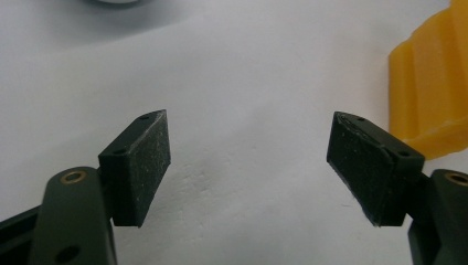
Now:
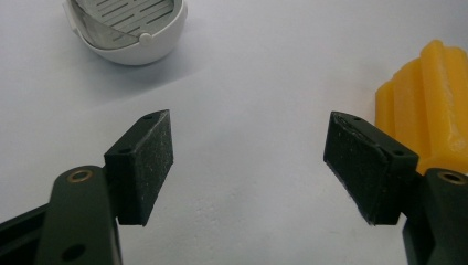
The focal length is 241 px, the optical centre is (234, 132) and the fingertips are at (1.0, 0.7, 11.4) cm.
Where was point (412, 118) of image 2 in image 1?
[441, 75]
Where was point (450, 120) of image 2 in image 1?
out of view
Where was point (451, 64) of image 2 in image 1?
out of view
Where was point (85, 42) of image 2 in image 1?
out of view
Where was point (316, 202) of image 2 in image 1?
[325, 172]
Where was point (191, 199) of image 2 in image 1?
[176, 164]
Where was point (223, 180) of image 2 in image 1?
[216, 143]
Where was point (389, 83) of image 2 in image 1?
[406, 42]
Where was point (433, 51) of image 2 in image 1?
out of view
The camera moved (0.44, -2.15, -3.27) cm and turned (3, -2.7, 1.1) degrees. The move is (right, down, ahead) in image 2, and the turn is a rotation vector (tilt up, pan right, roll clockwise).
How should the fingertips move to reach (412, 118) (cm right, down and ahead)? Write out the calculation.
In image 1: (441, 75)
Lens distortion: small
With the camera's turn undone = (441, 75) rotated by (-3, 2.7, -1.1) degrees = (458, 82)
Parallax in x = 458 - 412 = 46 px
Pixels from centre = 458 - 234 = 224 px
Depth = (focal length * move right - pixels from centre * move ahead) / parallax = (241 * 0.44 - 224 * (-3.27)) / 46 = (106.04 - (-732.48)) / 46 = 838.52 / 46 = 18.2 cm
Right of the camera ≈ 13.6 cm
Down from the camera ≈ -1.1 cm
Offset = (right, down, depth) - fingertips = (13.6, -1.1, 18.2) - (1.0, 0.7, 11.4) = (12.6, -1.8, 6.8) cm
Would closing now pinch that exact spot? no
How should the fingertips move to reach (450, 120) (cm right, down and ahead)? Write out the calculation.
In image 1: out of view, so can't triangulate
Estimated depth ≈ 15.3 cm
Right of the camera ≈ 13.9 cm
Down from the camera ≈ -0.8 cm
Offset = (right, down, depth) - fingertips = (13.9, -0.8, 15.3) - (1.0, 0.7, 11.4) = (12.9, -1.5, 3.9) cm
Would closing now pinch that exact spot? no
